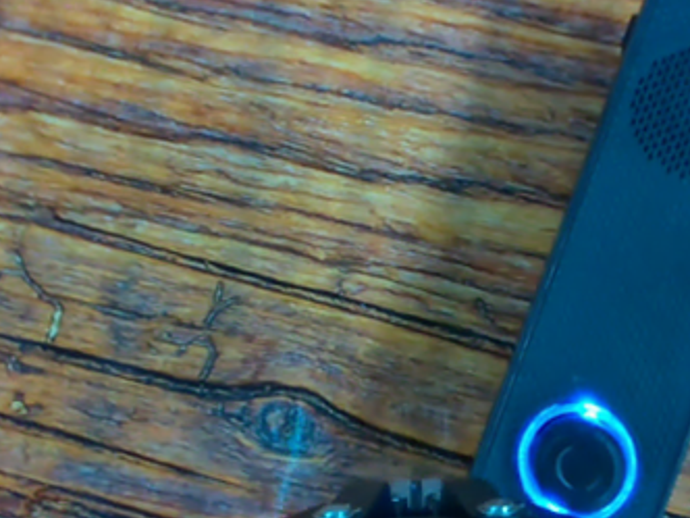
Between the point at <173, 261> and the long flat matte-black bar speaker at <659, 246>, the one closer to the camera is the long flat matte-black bar speaker at <659, 246>.
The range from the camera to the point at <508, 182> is 34.4 cm.
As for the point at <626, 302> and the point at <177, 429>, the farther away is the point at <177, 429>.
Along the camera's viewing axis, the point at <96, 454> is 35.3 cm out.
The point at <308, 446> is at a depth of 34.8 cm.
